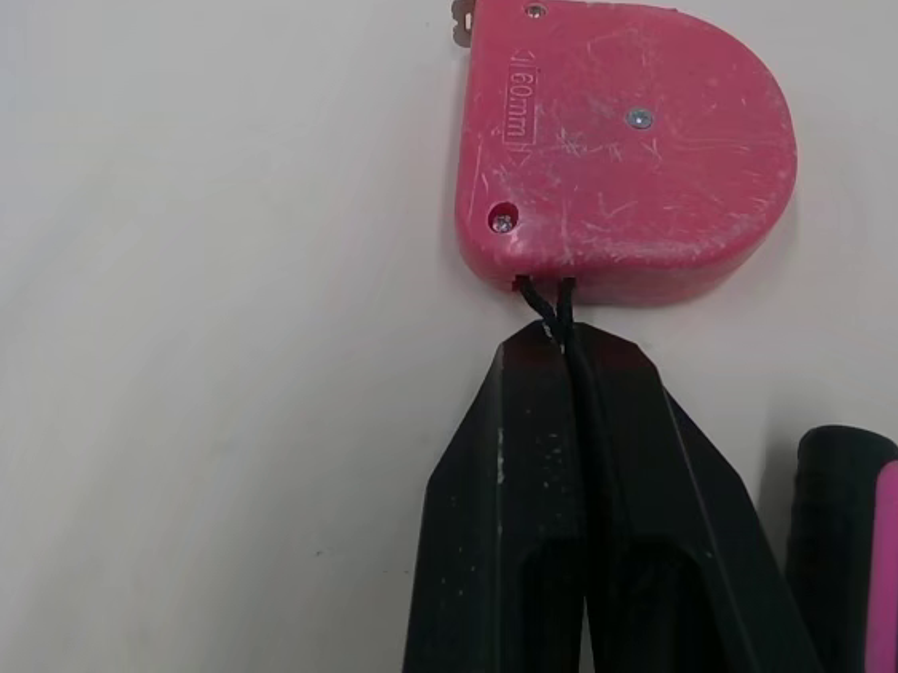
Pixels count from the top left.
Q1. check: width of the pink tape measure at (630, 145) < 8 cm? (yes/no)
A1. yes

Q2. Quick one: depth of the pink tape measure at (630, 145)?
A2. Roughly 102 mm from the viewpoint.

